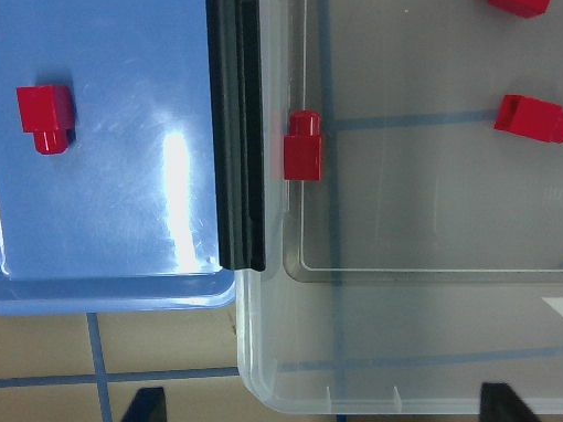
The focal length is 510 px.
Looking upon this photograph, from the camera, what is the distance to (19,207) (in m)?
0.476

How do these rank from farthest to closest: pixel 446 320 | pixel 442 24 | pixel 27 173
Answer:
1. pixel 446 320
2. pixel 27 173
3. pixel 442 24

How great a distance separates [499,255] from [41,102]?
0.432 m

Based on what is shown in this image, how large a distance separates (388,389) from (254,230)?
0.490 ft

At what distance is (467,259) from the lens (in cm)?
48.5

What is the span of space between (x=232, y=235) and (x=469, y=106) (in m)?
0.273

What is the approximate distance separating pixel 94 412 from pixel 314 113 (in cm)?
37.9

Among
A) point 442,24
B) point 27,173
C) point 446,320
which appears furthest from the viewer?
point 446,320

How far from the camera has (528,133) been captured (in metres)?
0.426

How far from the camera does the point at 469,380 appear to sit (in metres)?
0.515

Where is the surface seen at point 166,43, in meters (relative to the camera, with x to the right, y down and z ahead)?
(-0.100, -0.146, 0.444)

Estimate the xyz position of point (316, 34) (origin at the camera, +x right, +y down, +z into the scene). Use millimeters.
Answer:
(30, -151, 438)

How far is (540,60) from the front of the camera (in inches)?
17.39

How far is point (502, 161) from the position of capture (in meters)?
0.463

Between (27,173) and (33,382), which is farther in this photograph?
(33,382)

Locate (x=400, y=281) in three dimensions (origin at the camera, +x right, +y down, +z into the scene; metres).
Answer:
(0.114, 0.067, 0.490)

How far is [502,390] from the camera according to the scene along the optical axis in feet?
0.450

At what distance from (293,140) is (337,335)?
0.203 m

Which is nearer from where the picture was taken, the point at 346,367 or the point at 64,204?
the point at 64,204

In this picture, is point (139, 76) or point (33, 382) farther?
point (33, 382)

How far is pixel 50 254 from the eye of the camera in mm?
487

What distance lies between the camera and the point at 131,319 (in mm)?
504

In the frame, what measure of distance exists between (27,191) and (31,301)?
0.101 metres
